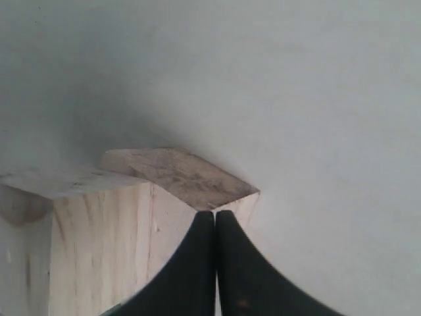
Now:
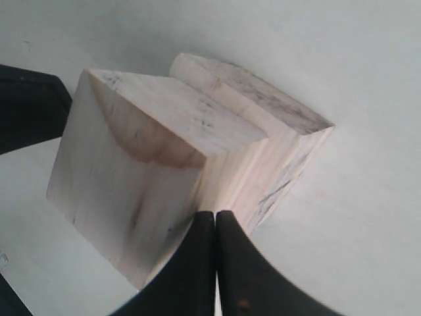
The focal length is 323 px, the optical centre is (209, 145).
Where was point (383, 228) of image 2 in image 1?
[315, 286]
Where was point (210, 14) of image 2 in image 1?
[151, 102]
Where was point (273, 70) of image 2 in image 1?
[205, 146]
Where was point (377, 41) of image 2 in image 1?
[281, 118]
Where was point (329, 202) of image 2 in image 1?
hidden
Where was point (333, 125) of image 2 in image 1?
[257, 191]
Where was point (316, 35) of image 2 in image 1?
[233, 116]
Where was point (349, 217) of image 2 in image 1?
hidden
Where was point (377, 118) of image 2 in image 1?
[291, 183]
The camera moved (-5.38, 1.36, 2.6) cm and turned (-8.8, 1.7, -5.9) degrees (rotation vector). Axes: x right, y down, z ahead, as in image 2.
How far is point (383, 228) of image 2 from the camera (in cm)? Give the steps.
Same point in image 1: (315, 286)
Lens distortion: small
With the camera's turn undone = (315, 286) rotated by (8.8, -1.7, 5.9) degrees = (287, 238)
Shift in x = 287 - 383 = -96 px
Pixels from centre = 287 - 209 = 78 px
Depth = (focal length * move right - pixels from centre * move ahead) / shift = (323 * (-5.38) - 78 * 2.6) / (-96) = (-1737.74 - 202.8) / (-96) = -1940.54 / (-96) = 20.2 cm
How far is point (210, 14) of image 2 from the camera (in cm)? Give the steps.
Same point in image 1: (151, 102)
Lens distortion: small
With the camera's turn undone = (151, 102) rotated by (8.8, -1.7, 5.9) degrees = (146, 43)
Shift in x = 146 - 210 = -64 px
Pixels from centre = 146 - 209 = -63 px
Depth = (focal length * move right - pixels from centre * move ahead) / shift = (323 * (-5.38) - (-63) * 2.6) / (-64) = (-1737.74 - (-163.8)) / (-64) = -1573.94 / (-64) = 24.6 cm
